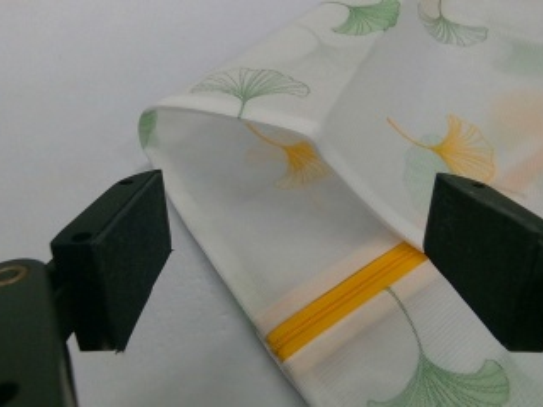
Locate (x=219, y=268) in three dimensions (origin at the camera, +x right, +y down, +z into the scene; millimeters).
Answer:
(-24, 30, 168)

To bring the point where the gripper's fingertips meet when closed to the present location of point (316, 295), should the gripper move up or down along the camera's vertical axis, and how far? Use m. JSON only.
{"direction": "down", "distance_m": 0.042}

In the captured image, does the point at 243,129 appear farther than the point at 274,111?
Yes

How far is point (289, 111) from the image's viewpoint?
0.16 meters

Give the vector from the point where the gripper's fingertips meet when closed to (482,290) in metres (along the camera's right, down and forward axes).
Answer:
(0.042, 0.024, -0.026)

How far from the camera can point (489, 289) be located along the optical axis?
3.11 inches

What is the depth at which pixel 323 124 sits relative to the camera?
0.499ft

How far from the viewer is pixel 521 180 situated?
0.18m

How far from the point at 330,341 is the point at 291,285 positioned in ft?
0.10

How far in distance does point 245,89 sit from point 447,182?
0.11m

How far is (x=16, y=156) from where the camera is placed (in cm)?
21.5

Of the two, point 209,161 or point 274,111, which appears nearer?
point 274,111

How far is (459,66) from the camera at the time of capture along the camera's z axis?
23.7cm

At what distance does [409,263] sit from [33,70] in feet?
0.92

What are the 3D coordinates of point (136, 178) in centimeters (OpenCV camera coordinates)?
(-3.6, -0.7, 9.9)

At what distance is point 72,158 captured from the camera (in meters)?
0.21

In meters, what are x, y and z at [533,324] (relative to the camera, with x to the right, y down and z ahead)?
(0.052, 0.024, 0.073)

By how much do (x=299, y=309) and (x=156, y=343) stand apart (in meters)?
0.06

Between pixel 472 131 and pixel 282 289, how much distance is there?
0.454 feet

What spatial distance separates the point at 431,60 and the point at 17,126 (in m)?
0.27

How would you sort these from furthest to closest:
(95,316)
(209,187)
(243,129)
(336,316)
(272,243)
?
(243,129) → (209,187) → (272,243) → (336,316) → (95,316)

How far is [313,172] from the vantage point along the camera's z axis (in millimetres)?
197

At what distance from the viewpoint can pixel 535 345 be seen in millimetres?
75

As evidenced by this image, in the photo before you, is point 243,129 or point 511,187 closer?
point 511,187

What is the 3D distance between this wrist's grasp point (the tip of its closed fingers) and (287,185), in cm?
8.6

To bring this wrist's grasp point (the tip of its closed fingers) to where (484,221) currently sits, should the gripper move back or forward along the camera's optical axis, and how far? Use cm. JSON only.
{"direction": "back", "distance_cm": 2.6}

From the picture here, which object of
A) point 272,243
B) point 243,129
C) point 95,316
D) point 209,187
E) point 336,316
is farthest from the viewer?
point 243,129
